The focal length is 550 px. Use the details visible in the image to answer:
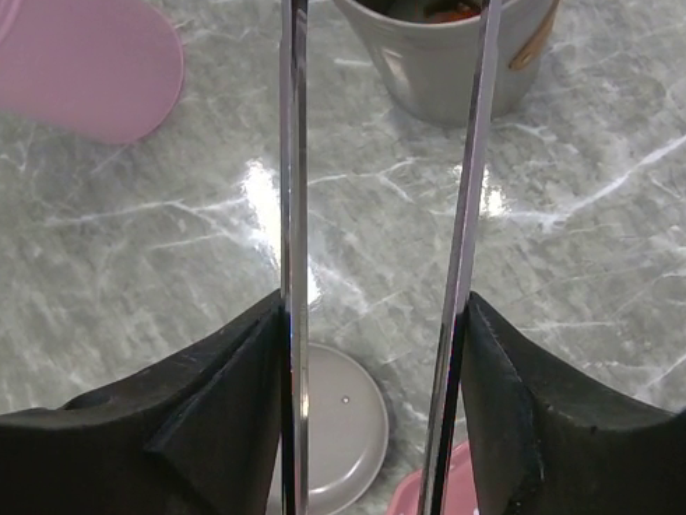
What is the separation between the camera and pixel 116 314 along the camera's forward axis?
410 mm

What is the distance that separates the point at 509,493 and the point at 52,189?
42.8 cm

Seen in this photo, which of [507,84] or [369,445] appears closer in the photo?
[507,84]

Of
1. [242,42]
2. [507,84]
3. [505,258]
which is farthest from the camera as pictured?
[242,42]

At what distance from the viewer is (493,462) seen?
0.299ft

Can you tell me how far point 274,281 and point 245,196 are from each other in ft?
0.204

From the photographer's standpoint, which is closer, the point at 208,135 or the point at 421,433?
the point at 421,433

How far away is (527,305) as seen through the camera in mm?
335

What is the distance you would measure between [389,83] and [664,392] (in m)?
0.246

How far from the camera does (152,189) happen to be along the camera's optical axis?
1.321 ft

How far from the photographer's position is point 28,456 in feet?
0.164

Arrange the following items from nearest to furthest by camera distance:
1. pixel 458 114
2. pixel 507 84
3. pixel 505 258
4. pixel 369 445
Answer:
pixel 507 84
pixel 458 114
pixel 505 258
pixel 369 445

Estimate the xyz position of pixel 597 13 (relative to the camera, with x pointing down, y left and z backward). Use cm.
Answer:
(-15.3, -15.9, -32.4)

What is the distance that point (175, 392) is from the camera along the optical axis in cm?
8.2

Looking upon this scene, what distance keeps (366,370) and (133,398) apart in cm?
29.0

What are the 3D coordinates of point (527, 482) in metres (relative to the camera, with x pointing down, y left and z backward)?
(0.028, -0.023, -0.068)

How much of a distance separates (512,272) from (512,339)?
0.802 feet

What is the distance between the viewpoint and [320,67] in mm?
371

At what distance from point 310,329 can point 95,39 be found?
0.214 metres

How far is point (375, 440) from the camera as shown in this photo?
360mm

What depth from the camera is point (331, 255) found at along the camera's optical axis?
36.8 centimetres

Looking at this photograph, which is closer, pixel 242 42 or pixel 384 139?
pixel 384 139

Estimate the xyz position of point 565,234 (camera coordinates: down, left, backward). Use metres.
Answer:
(-0.014, -0.138, -0.329)
